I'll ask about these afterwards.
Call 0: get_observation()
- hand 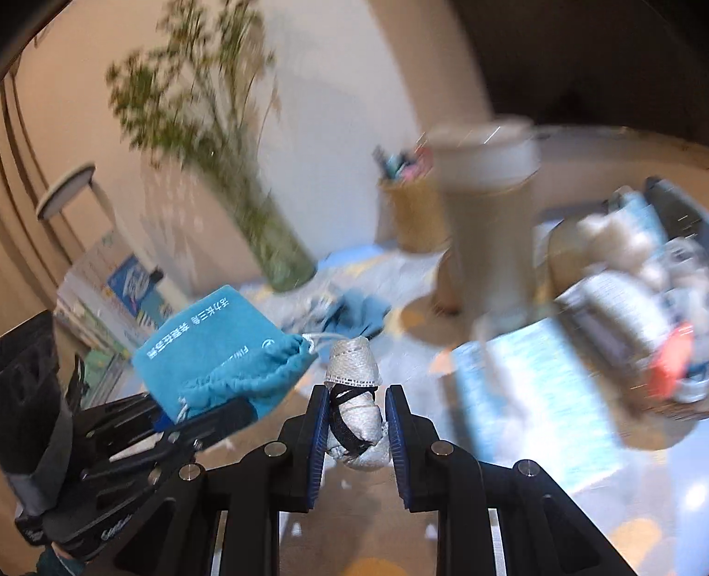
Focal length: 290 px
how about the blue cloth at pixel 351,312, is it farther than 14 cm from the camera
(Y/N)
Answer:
Y
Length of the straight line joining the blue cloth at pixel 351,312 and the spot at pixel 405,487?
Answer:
27.8 cm
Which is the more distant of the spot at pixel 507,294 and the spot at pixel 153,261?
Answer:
The spot at pixel 153,261
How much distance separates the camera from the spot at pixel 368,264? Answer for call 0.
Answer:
45.2 cm
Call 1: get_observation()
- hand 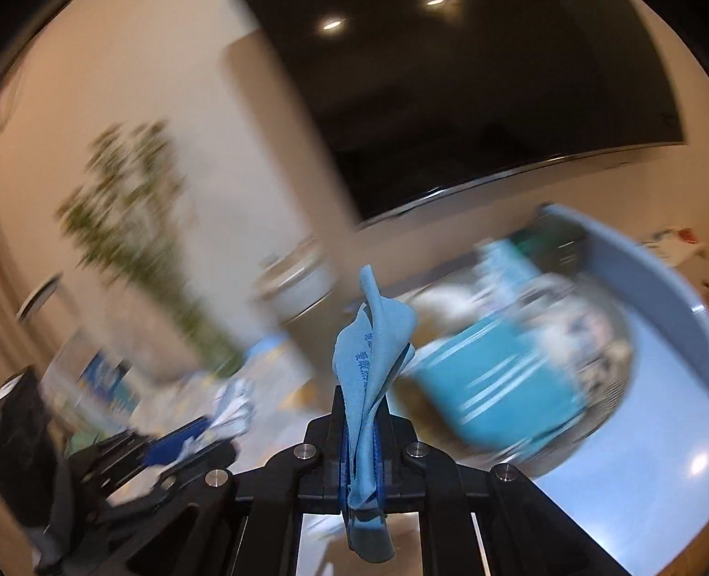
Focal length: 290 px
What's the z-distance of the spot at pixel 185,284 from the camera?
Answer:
49.1 cm
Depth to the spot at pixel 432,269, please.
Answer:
55.2 cm
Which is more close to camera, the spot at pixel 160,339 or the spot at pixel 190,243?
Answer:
The spot at pixel 190,243
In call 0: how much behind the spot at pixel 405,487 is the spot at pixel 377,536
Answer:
9.2 cm
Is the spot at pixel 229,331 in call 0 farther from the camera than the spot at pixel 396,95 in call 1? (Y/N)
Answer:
N
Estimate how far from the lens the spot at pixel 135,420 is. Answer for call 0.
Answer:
11.1 cm
